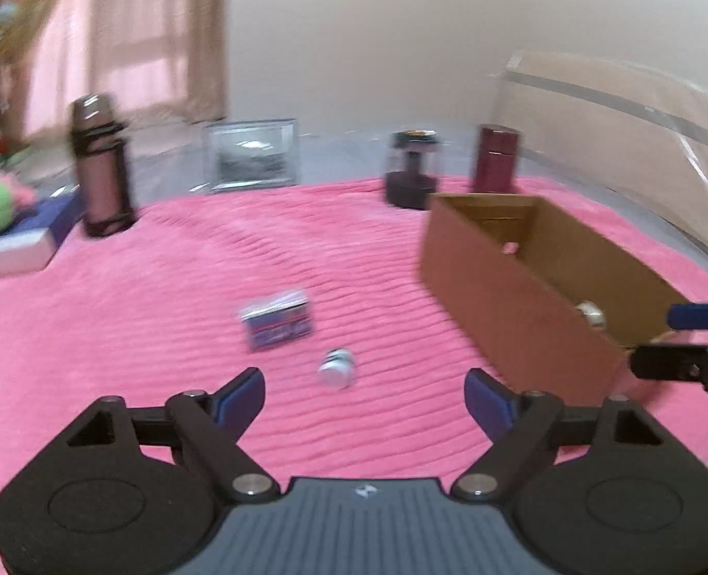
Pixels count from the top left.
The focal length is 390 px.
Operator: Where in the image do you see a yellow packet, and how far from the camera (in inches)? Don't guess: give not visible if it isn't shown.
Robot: not visible
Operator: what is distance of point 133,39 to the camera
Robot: That's 58.7 in.
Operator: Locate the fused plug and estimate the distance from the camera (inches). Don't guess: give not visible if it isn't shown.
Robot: not visible
